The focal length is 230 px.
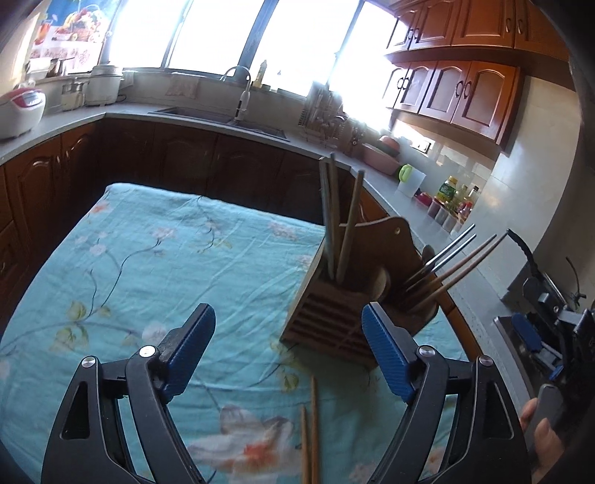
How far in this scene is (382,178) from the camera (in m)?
1.248

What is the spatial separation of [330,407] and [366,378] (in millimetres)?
73

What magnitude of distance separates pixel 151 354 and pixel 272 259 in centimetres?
32.9

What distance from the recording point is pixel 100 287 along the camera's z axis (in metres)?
0.223

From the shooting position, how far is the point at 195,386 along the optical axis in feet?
0.615

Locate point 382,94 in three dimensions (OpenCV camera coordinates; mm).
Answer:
(735, -1147, 1370)

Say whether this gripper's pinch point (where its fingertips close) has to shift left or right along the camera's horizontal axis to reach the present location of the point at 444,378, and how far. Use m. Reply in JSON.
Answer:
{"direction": "right", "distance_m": 0.054}

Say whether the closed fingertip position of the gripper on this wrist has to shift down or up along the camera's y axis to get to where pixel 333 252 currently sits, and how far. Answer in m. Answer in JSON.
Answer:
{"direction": "up", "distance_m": 0.028}

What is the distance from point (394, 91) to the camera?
1221 millimetres

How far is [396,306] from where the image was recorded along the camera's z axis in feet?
0.760

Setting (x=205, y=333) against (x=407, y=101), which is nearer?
(x=205, y=333)

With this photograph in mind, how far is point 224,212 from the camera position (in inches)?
18.06

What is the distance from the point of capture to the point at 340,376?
25.1 cm

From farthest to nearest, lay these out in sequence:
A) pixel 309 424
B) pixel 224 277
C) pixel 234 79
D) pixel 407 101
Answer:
1. pixel 234 79
2. pixel 407 101
3. pixel 224 277
4. pixel 309 424

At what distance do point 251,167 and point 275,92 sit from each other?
693mm

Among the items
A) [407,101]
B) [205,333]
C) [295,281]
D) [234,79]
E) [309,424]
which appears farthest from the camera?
[234,79]

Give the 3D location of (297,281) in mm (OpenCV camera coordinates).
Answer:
(18, 60, 373)

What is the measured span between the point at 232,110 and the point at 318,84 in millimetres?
608

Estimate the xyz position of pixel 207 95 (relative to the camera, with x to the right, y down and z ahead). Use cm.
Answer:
(-54.9, -103.5, 128.0)

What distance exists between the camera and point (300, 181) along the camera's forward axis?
1189 millimetres

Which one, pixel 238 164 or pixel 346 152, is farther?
pixel 346 152

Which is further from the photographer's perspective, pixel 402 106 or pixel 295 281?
pixel 402 106

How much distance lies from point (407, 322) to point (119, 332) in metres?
0.321

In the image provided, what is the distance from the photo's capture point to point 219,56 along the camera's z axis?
126.8 centimetres

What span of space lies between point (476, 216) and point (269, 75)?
153.5 centimetres

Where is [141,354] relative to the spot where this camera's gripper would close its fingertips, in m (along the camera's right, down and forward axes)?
(-0.054, 0.006, -0.065)

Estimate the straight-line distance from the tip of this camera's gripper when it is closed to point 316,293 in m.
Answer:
0.094
